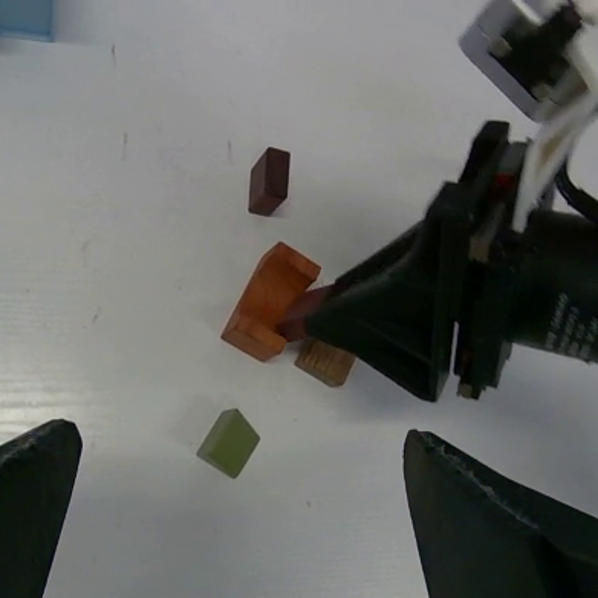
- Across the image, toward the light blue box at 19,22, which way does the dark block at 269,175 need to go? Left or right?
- Left.
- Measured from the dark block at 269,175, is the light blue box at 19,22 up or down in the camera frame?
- Up.
